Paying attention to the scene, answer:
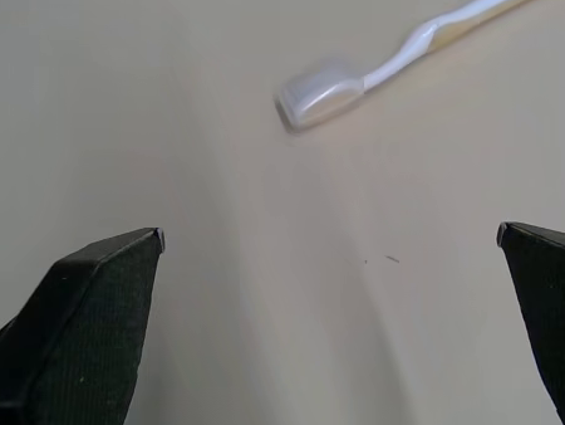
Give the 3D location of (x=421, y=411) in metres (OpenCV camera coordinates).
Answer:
(0.045, 0.065, 0.158)

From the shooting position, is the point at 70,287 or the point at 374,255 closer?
the point at 70,287

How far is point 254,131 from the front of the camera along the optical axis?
217 mm

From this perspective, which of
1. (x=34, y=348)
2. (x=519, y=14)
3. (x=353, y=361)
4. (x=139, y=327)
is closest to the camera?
(x=34, y=348)

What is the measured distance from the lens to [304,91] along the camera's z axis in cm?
21.2

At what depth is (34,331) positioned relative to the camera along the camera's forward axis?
0.064 metres

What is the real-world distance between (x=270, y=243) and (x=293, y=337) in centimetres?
3.8

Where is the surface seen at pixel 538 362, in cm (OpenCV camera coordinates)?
(4.5, 2.7, 8.4)

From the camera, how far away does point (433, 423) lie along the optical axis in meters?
0.156

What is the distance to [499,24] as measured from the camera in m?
0.241

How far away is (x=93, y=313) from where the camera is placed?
0.072 m

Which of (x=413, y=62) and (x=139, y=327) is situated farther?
(x=413, y=62)

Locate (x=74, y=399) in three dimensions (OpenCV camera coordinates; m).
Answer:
(-0.027, 0.024, 0.066)

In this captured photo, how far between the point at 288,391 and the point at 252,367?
1.4cm

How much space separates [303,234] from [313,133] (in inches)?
1.91

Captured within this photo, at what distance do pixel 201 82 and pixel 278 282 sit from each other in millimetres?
105

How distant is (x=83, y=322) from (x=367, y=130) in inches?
6.63

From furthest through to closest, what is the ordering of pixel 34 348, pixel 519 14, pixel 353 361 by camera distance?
pixel 519 14, pixel 353 361, pixel 34 348

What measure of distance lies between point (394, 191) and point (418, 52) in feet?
0.236

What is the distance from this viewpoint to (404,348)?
0.169 meters

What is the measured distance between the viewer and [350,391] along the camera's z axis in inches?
6.47

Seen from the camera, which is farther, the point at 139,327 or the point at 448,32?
the point at 448,32

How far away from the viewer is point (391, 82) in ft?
0.745
